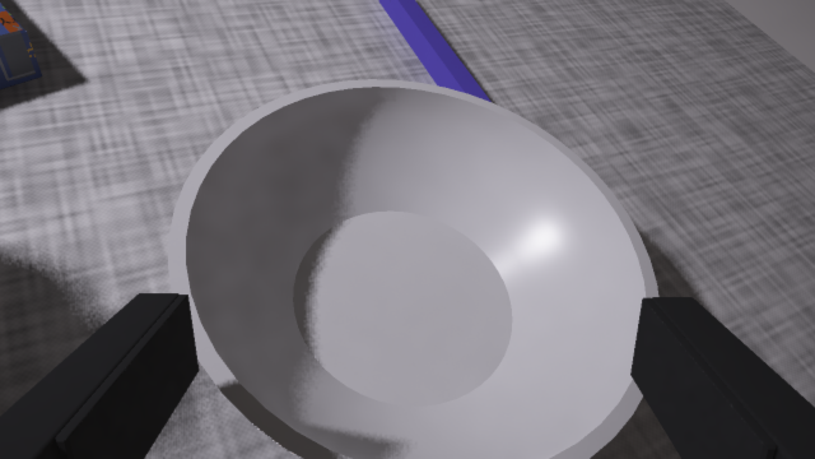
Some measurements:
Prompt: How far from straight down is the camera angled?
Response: 40°

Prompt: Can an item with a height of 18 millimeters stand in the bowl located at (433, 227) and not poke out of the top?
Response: Yes

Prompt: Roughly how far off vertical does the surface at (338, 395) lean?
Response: 53°

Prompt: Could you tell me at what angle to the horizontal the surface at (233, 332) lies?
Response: 50°

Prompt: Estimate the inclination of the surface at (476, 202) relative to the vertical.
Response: 50°

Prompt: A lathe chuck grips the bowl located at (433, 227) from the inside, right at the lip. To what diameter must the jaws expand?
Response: 132 millimeters

